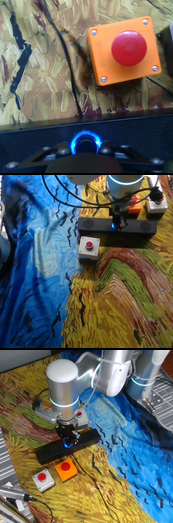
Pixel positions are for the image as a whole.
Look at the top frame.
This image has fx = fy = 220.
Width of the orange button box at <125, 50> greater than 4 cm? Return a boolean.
true
